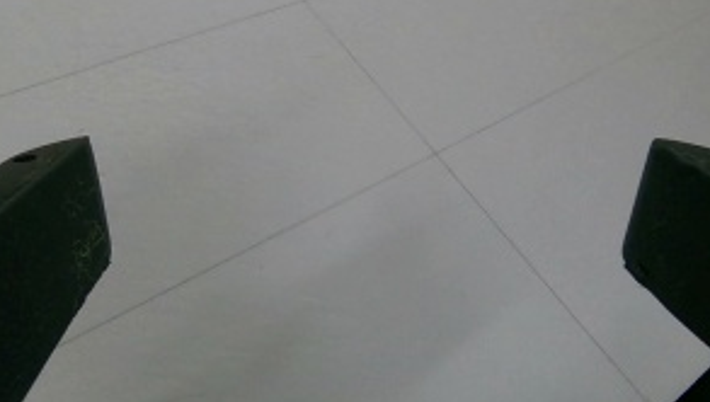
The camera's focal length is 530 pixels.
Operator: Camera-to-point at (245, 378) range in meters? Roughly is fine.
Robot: Roughly 0.14 metres.
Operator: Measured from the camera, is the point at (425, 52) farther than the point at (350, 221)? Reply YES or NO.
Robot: YES.
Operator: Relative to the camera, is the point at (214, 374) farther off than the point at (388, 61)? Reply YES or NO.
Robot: NO.
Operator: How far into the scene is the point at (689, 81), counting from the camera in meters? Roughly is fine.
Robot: Roughly 0.24 metres.
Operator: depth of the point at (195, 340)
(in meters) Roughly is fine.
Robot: Roughly 0.15 metres.
